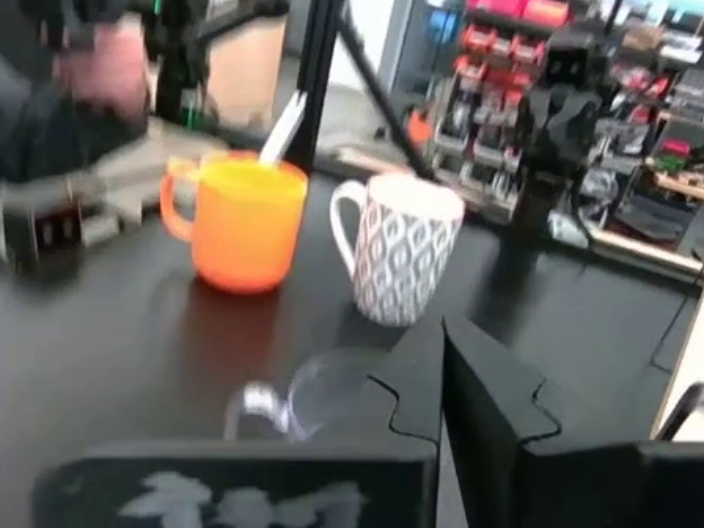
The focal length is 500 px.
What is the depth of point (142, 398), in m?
0.29
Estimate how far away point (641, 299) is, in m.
0.61
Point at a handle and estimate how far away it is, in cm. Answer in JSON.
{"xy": [352, 190], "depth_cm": 42.6}
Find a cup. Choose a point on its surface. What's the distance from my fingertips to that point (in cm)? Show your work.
Where the fingertips would meet: at (436, 332), depth: about 10.9 cm
Cup: at (412, 208), depth: about 39.0 cm
Ahead = object depth - fingertip depth = 39.0 - 10.9 = 28.1 cm
Right of the fingertips: about 0.9 cm
Down from the fingertips: about -4.8 cm
Straight-line distance = sqrt(ahead^2 + right^2 + down^2) = sqrt(28.1^2 + 0.9^2 + (-4.8)^2) = 28.5 cm
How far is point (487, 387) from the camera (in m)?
0.07
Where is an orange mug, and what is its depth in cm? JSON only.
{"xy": [241, 231], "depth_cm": 38.3}
